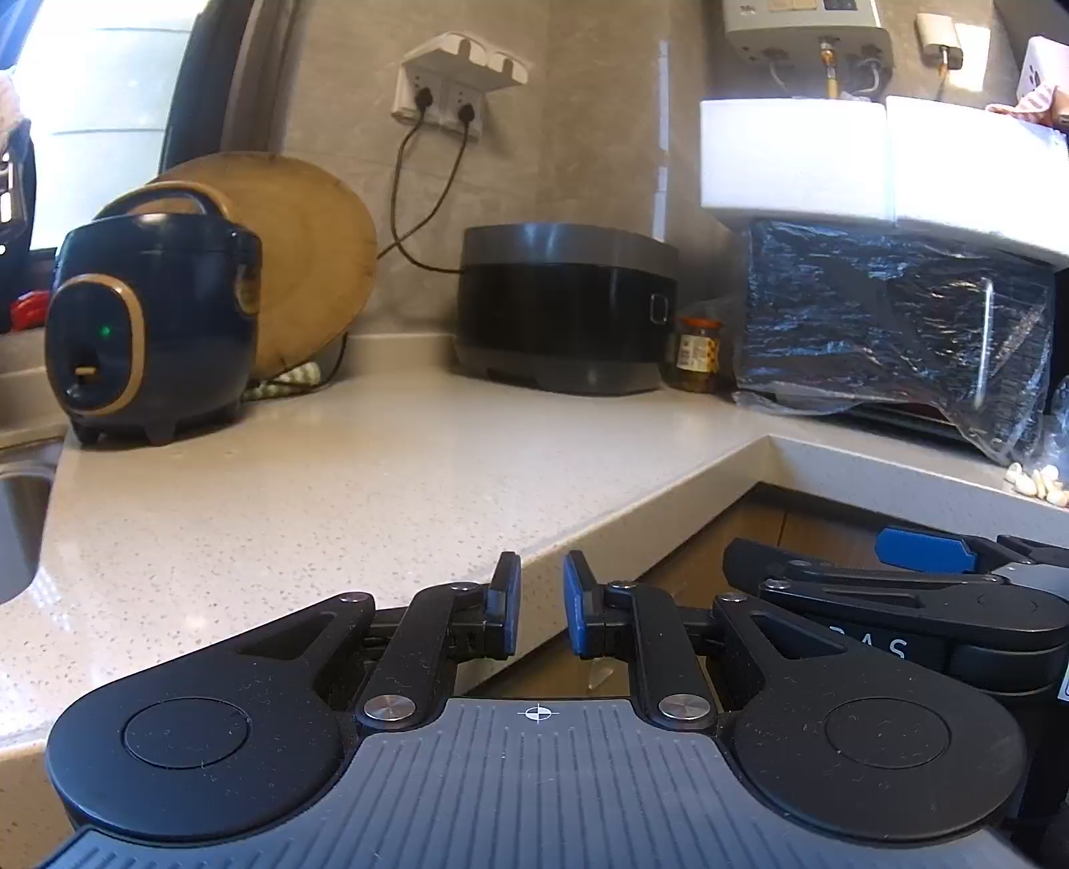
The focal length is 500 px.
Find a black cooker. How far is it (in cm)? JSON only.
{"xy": [568, 308], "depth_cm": 61.8}
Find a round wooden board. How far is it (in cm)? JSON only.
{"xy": [313, 254], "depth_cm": 54.7}
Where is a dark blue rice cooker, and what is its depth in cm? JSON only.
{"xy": [154, 328], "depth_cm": 26.7}
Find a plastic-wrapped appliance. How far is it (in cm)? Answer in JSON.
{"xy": [896, 328], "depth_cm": 48.6}
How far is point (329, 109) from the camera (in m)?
0.583
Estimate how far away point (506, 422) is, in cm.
47.7
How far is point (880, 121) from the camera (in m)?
0.421
